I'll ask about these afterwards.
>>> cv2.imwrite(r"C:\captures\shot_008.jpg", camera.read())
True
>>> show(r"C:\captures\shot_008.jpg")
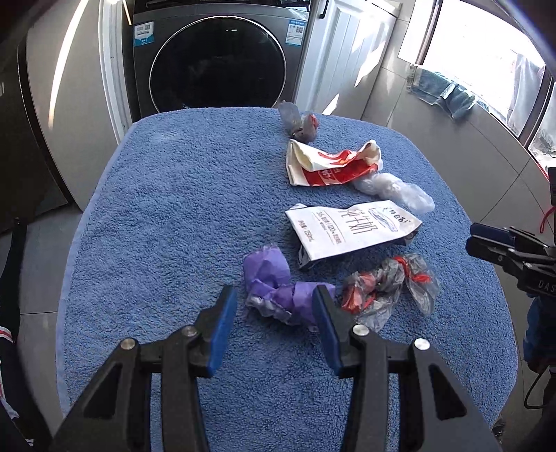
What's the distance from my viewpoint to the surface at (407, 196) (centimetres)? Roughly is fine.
21 cm
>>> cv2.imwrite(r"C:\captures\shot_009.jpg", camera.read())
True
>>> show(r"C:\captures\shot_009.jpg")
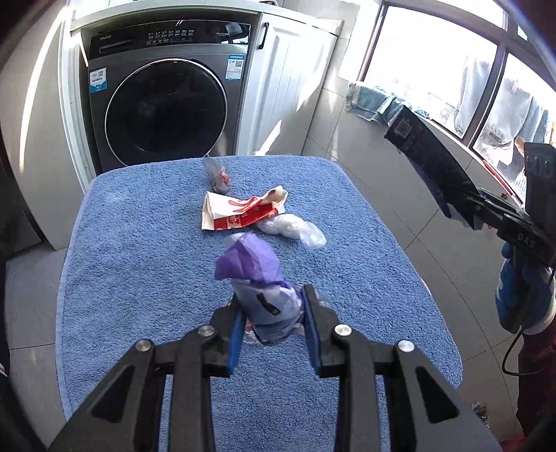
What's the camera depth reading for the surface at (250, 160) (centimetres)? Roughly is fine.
45 cm
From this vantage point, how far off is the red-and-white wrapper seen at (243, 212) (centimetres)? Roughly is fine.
30 cm
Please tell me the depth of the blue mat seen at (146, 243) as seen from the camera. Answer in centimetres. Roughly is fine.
27 cm
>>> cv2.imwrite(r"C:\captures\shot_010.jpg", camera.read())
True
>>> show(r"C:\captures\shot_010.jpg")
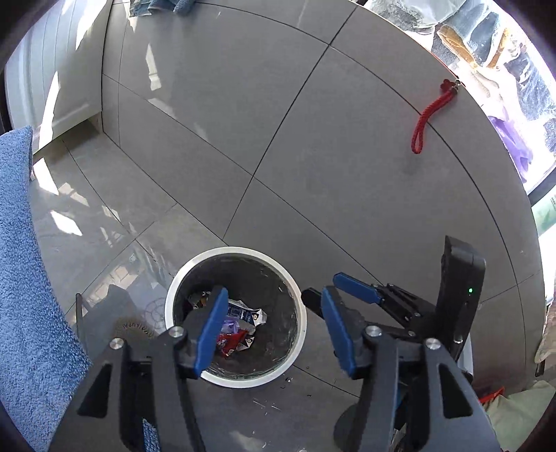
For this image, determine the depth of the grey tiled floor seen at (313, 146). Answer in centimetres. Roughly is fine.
33 cm
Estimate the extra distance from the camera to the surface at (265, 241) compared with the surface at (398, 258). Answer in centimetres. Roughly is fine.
19 cm
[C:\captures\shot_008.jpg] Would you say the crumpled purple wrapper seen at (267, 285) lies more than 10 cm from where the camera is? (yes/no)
yes
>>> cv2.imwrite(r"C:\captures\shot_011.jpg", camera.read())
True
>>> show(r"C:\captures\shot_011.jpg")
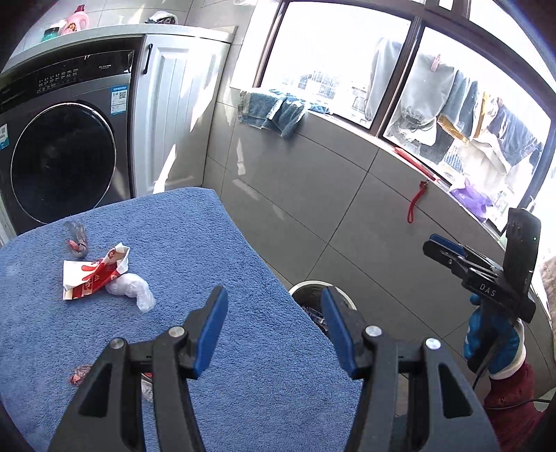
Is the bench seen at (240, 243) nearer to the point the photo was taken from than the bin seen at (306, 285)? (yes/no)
yes
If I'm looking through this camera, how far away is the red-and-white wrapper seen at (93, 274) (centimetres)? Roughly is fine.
22 cm
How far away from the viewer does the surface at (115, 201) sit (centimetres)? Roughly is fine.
74 cm
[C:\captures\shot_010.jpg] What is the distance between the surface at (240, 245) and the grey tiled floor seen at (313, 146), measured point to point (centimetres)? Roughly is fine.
40 cm
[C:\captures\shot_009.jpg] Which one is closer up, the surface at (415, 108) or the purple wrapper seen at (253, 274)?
the purple wrapper seen at (253, 274)
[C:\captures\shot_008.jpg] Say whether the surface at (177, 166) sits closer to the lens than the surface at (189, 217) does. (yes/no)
no
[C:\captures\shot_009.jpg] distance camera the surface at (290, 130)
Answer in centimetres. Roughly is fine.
100 cm
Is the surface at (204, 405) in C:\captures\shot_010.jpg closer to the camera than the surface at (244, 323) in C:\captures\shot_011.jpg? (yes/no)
no
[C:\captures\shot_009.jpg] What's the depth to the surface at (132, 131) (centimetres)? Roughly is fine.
58 cm
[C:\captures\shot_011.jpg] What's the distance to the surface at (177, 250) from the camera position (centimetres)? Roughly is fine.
34 cm
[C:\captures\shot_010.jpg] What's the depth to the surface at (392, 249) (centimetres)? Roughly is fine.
37 cm
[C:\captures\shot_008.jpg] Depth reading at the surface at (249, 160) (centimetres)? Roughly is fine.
25 cm
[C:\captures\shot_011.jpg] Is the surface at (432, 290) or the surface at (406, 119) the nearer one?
the surface at (432, 290)
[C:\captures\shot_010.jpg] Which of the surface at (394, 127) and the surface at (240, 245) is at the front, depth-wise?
the surface at (394, 127)
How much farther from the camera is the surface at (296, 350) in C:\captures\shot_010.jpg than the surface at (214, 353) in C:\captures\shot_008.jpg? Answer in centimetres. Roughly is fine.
26 cm
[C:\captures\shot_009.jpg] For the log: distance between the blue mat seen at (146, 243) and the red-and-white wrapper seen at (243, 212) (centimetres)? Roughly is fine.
15 cm
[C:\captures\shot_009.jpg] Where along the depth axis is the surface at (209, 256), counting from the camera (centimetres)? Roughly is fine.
28 cm
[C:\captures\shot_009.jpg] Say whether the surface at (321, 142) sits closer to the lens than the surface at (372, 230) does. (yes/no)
no
